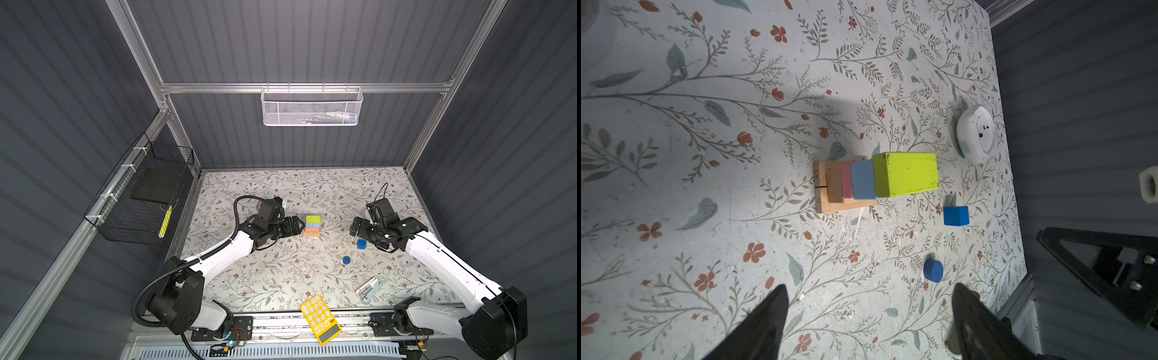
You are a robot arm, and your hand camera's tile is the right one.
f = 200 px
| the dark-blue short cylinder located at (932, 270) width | 3.4 cm |
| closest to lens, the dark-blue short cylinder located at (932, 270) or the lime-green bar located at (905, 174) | the lime-green bar |
